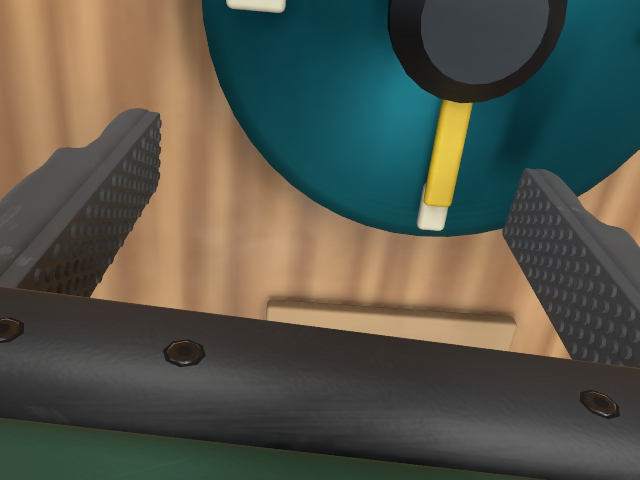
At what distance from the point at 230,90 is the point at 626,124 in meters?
0.137

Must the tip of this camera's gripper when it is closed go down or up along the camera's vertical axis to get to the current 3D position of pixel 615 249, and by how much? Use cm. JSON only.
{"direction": "down", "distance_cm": 2.2}

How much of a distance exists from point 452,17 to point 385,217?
0.260ft

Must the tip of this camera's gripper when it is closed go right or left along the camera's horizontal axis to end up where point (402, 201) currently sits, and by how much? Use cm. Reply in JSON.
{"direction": "right", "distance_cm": 2.4}

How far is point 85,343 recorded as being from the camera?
0.068m

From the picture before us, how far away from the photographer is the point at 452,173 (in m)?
0.201

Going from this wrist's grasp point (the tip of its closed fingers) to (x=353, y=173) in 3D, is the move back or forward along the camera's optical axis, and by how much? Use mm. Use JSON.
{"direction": "forward", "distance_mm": 29}

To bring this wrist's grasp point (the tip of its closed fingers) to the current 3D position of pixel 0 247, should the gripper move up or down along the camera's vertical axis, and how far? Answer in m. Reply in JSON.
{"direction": "down", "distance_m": 0.021}

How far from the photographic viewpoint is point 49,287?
10.6 cm

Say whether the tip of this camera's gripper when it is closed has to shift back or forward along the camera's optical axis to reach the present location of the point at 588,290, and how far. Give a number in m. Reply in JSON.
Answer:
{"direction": "back", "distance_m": 0.050}

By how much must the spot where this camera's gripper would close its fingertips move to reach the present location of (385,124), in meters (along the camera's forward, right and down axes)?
(0.018, 0.016, -0.020)

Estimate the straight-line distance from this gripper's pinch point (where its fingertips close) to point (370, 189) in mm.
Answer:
35

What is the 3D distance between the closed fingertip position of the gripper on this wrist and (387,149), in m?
0.031

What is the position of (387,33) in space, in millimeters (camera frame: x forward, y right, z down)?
(185, 21, -64)

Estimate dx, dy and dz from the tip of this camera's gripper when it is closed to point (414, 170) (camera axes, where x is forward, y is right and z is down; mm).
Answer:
(27, 28, -5)

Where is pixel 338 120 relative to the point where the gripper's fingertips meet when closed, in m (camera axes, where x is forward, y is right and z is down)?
(0.018, 0.000, -0.021)

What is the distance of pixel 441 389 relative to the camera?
70 millimetres

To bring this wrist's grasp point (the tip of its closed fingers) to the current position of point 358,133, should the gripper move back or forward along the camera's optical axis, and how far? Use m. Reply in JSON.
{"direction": "forward", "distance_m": 0.020}

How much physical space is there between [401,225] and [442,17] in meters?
0.082

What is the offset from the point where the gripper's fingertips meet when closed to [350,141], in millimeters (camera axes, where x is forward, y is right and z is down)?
(22, 4, -15)
